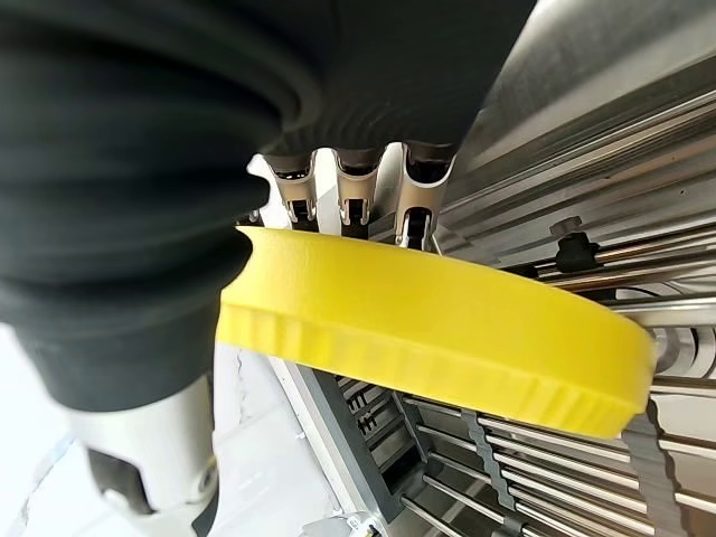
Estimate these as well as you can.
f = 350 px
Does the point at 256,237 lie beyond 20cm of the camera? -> No
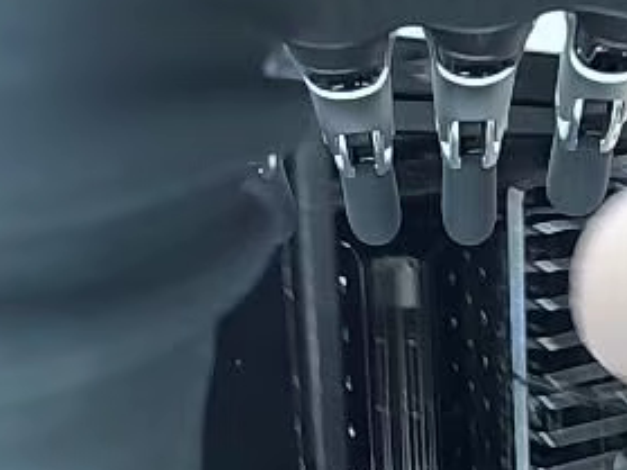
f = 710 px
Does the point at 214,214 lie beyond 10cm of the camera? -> No
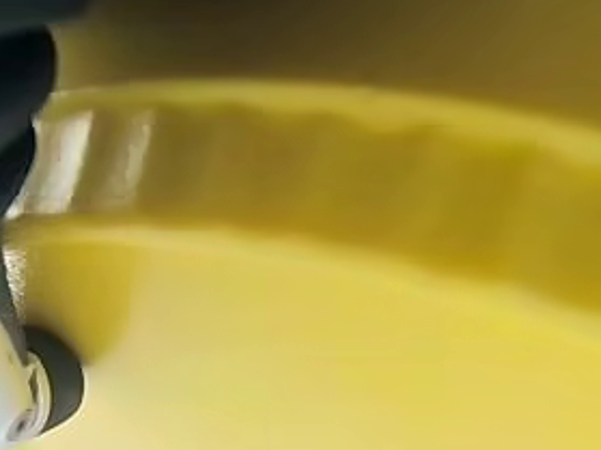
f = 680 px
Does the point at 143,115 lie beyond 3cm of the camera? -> Yes
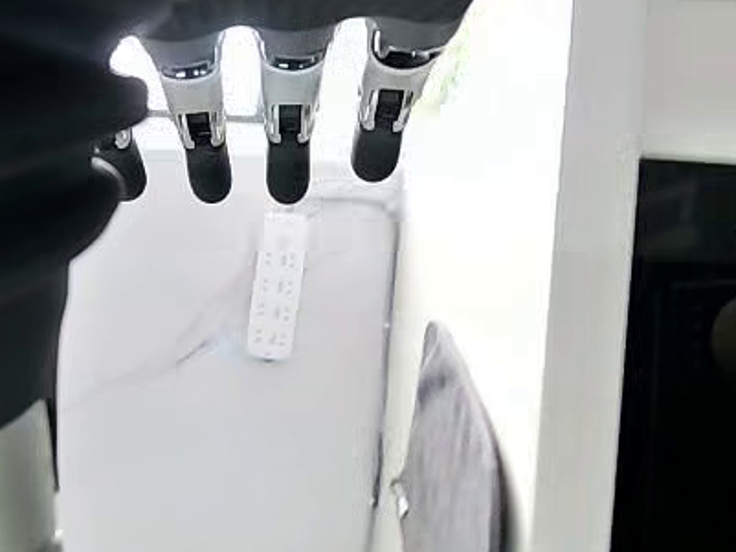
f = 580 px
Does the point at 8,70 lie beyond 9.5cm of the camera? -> No
